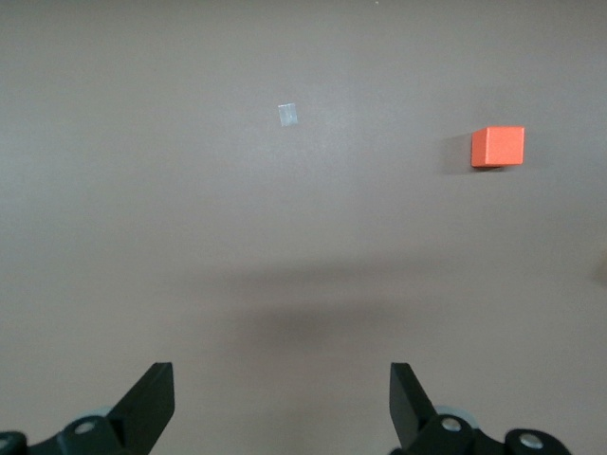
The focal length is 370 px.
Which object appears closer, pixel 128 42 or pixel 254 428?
pixel 128 42

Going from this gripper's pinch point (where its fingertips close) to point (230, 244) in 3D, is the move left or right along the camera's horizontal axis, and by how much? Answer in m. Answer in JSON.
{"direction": "left", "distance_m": 0.102}

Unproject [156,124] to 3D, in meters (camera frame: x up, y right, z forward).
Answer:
(0.156, -0.219, 0.532)

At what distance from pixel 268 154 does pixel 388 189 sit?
180mm

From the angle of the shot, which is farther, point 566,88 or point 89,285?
point 89,285

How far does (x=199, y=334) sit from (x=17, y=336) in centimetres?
29.2

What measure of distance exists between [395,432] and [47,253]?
23.83 inches

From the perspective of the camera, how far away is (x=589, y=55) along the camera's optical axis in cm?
50.2

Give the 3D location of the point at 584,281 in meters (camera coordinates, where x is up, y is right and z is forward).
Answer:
(-0.073, 0.410, 0.536)

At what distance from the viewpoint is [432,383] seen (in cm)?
56.1

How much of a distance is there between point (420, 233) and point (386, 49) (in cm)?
26.4

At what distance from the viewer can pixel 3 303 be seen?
1.872ft

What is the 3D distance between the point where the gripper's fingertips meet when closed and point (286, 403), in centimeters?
45.8

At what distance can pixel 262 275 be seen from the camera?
1.809ft

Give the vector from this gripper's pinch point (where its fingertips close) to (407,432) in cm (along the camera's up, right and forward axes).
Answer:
(-0.6, 4.5, -4.0)

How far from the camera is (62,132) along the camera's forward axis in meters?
0.538

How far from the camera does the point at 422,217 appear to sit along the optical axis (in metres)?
0.534

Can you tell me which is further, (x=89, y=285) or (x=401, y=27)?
(x=89, y=285)

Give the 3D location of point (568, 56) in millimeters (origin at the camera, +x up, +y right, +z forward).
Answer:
(242, 362, 503)

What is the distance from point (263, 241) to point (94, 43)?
1.225 ft

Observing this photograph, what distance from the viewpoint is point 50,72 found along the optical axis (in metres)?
0.529

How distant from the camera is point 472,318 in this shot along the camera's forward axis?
0.548m

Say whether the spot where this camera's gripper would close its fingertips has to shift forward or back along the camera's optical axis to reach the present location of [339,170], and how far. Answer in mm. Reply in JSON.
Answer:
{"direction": "forward", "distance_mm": 367}

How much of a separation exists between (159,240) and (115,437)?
1.583 ft

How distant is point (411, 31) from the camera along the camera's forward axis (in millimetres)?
507
